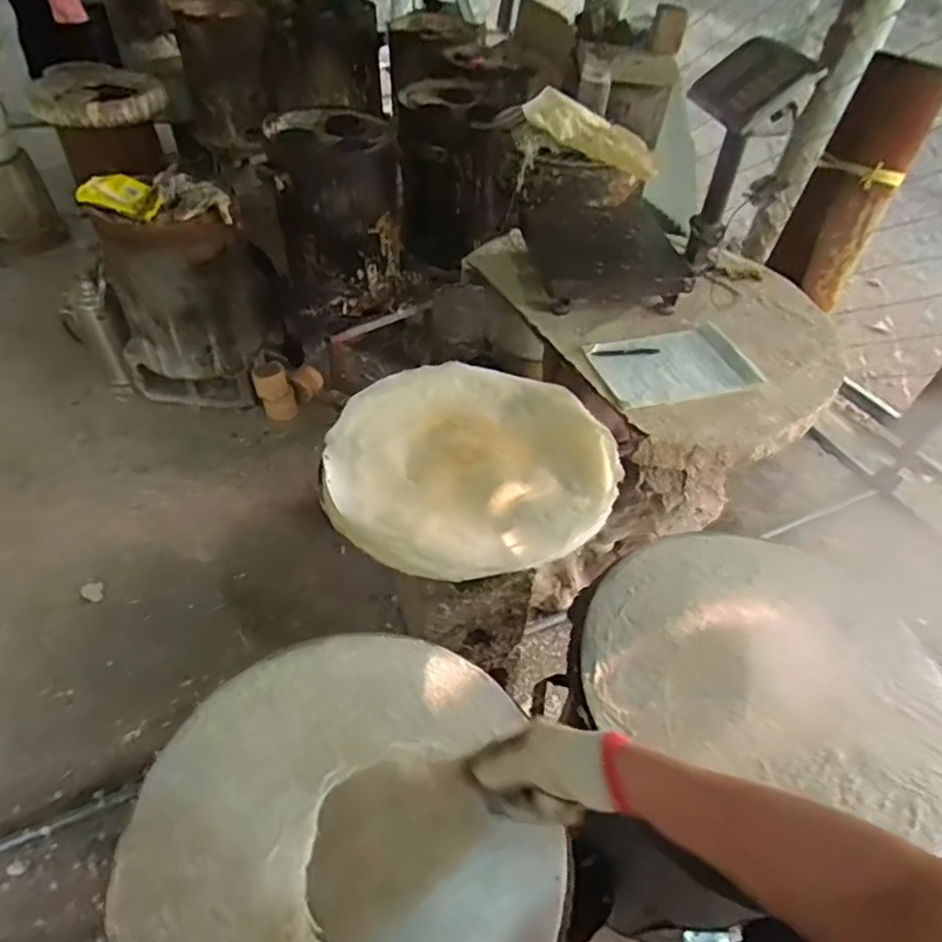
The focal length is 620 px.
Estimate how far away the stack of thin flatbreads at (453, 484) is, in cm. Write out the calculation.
Edge pixels: (318, 470), (624, 470)
Physical size ~ 42.6 cm
Size in pixels = 624 - 318 = 306 px
Distance from the camera = focal length * physical size / size in pixels = 620 * 42.6 / 306 = 86.3 cm
